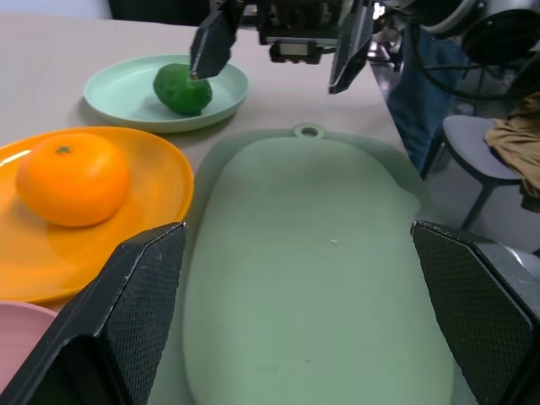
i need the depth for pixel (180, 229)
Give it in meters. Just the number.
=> 0.096
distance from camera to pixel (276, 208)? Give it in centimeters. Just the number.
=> 28.2
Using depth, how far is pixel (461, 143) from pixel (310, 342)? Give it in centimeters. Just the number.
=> 97.3
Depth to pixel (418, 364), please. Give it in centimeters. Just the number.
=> 19.0
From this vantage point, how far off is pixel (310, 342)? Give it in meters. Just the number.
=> 0.198
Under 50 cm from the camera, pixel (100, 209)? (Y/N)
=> Y.
